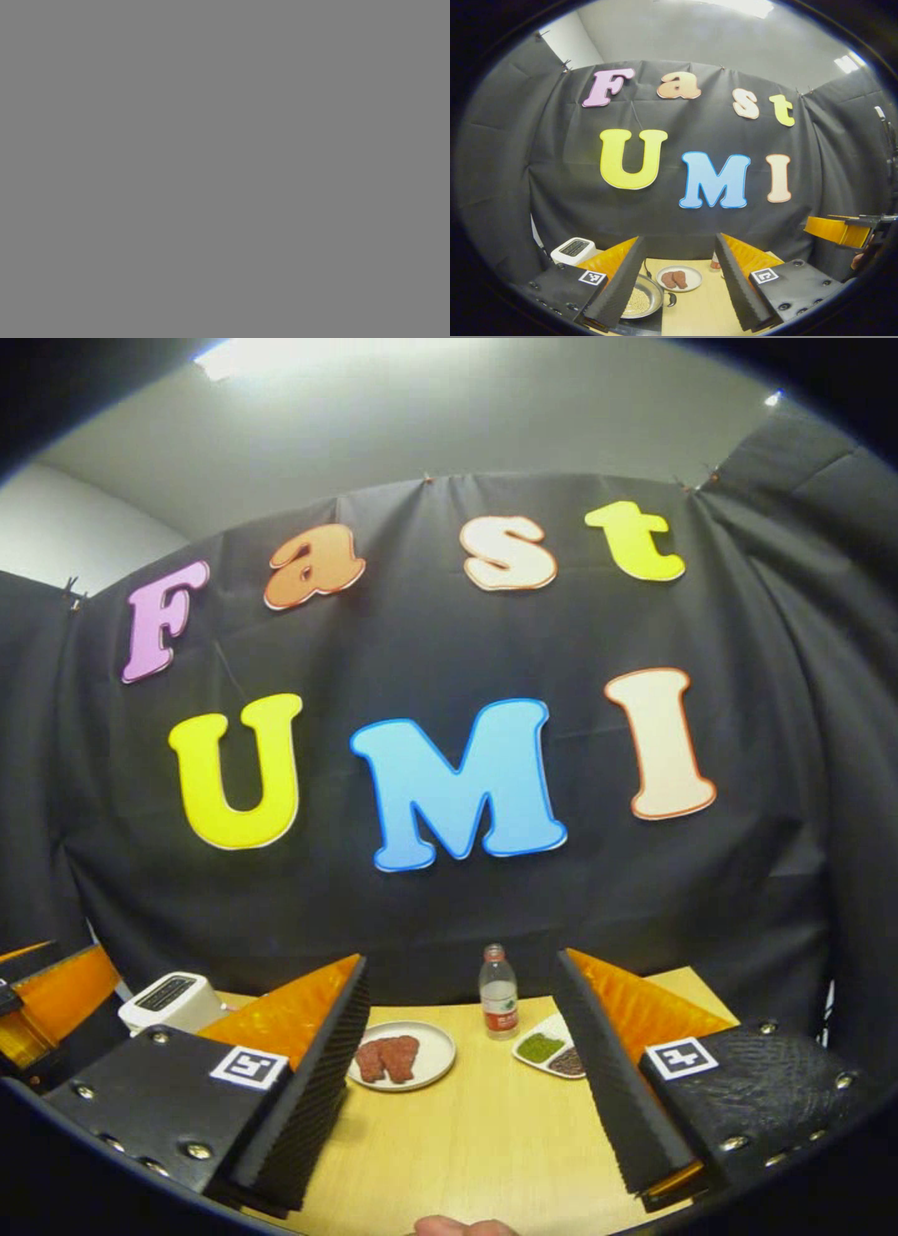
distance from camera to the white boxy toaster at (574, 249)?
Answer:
44.1 cm
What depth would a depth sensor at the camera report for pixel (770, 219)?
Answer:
68.5 cm
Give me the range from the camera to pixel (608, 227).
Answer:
68.5 cm
